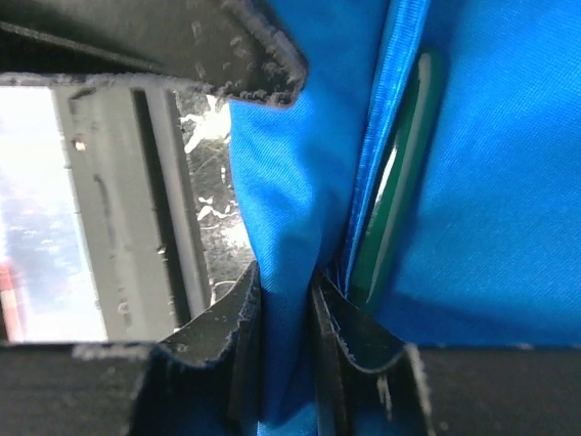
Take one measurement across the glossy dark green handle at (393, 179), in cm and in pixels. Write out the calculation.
Real size ≈ 1.1 cm
Opposite edges: (379, 176), (415, 186)
Apparent size = sqrt((415 - 379)^2 + (186 - 176)^2) = 37 px
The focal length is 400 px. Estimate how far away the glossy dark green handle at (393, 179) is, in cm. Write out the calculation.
Depth = focal length * real size / apparent size = 400 * 1.1 / 37 = 11.9 cm
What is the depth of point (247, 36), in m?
0.075
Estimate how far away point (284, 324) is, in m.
0.116
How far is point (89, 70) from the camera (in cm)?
8.1
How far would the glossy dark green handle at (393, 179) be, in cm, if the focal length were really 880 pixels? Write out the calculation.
Depth = focal length * real size / apparent size = 880 * 1.1 / 37 = 26.2 cm
